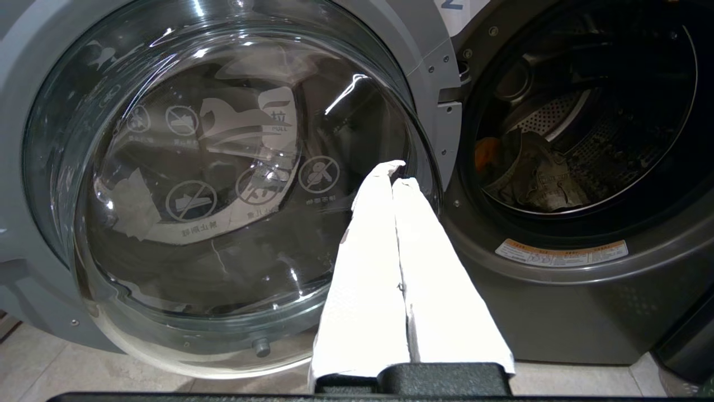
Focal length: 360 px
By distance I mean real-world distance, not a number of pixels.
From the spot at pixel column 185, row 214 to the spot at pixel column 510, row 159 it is 0.662 m.
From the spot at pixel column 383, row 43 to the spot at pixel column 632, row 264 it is 0.637 m.
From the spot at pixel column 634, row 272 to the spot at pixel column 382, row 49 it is 0.641 m.
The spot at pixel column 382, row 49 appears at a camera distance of 0.385 m.
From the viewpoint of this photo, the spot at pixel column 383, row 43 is 0.383 m away.
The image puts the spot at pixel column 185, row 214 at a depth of 0.402 m.
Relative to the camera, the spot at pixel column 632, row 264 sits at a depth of 0.675 m.
